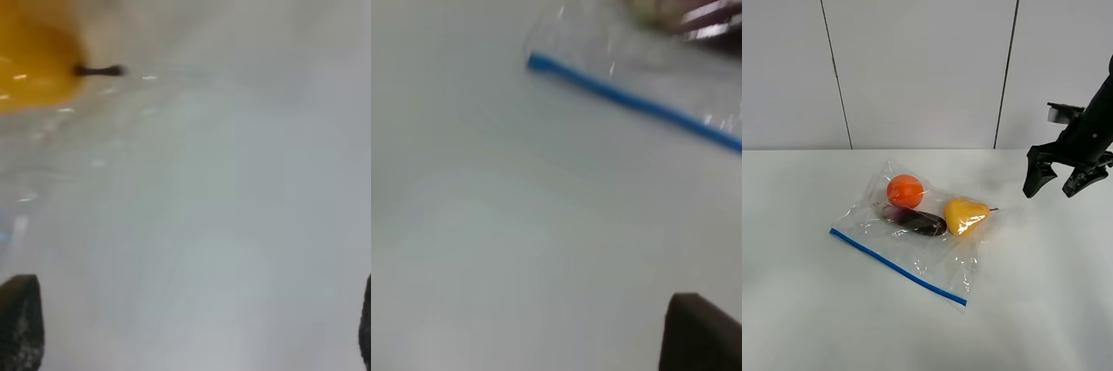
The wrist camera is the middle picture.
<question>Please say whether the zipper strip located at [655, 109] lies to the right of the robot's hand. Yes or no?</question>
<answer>yes</answer>
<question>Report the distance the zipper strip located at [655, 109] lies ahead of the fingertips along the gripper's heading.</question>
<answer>The zipper strip located at [655, 109]: 33.2 centimeters.</answer>
